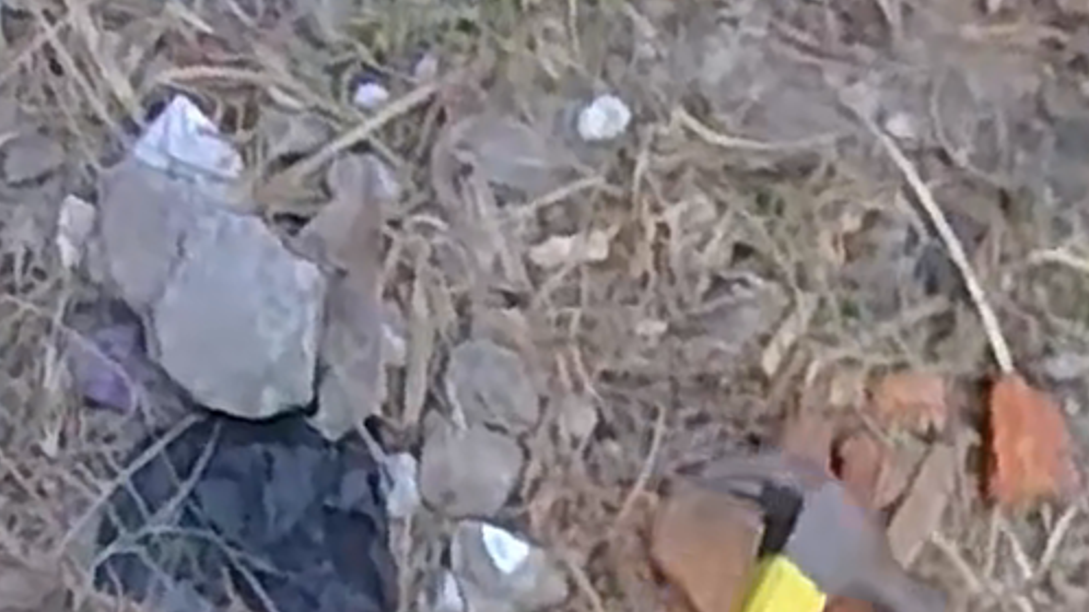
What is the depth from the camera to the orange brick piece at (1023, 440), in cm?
58.9
